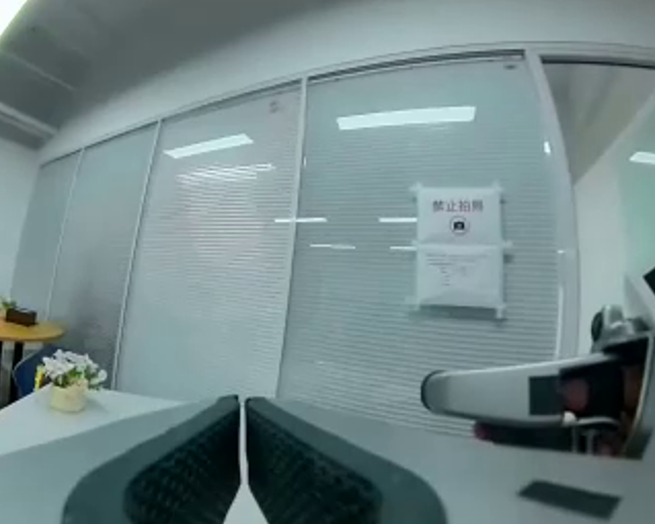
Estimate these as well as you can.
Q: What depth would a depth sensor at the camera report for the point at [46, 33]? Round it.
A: roughly 1.8 m
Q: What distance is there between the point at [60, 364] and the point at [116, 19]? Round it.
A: roughly 3.0 m
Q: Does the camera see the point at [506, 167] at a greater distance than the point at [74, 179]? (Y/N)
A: N
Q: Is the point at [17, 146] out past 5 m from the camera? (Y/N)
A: N
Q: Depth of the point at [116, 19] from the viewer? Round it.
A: roughly 1.9 m
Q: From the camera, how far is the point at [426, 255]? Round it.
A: roughly 1.2 m
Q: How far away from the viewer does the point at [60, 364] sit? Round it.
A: roughly 0.7 m
